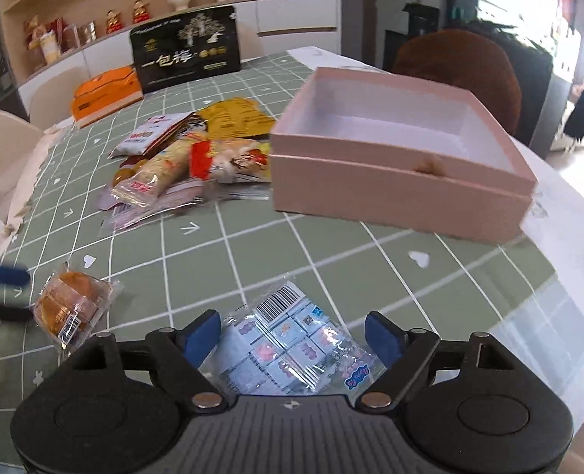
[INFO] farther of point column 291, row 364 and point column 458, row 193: point column 458, row 193
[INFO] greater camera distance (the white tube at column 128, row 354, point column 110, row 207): No white tube visible
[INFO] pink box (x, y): column 396, row 188
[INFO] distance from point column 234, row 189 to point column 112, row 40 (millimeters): 1302
